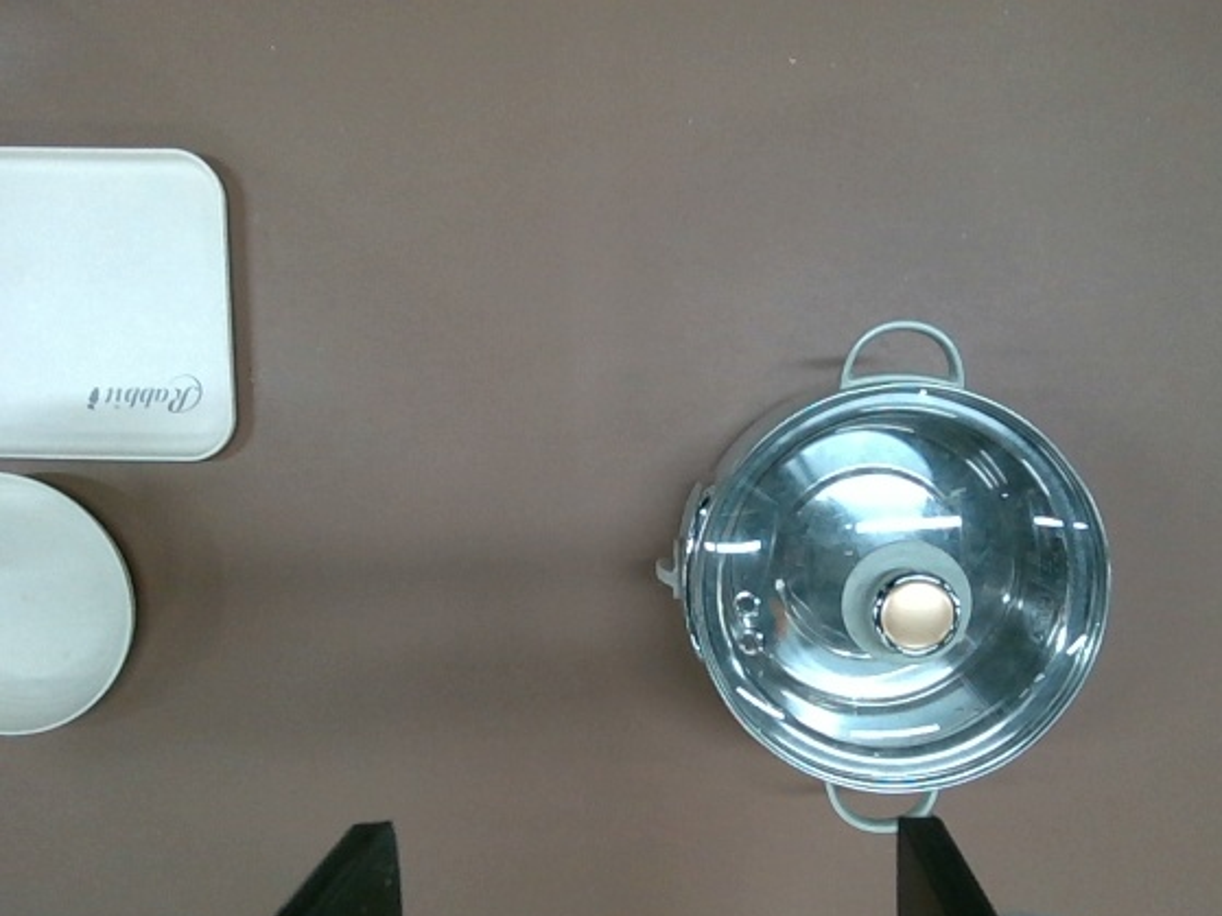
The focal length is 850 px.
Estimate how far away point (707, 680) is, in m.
0.636
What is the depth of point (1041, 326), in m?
0.596
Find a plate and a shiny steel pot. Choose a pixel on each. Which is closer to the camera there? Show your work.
Plate: at (66, 582), depth ≈ 63.5 cm
Shiny steel pot: at (886, 571), depth ≈ 45.1 cm
Compare the depths: 45.1 < 63.5
Closer to the camera: shiny steel pot
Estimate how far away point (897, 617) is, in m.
0.441
